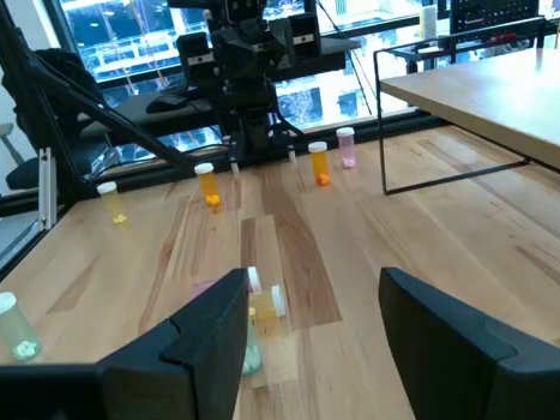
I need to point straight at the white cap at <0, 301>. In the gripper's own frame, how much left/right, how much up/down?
left: 25.5 cm, down: 13.0 cm
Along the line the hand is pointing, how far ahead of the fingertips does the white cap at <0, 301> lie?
18.8 cm
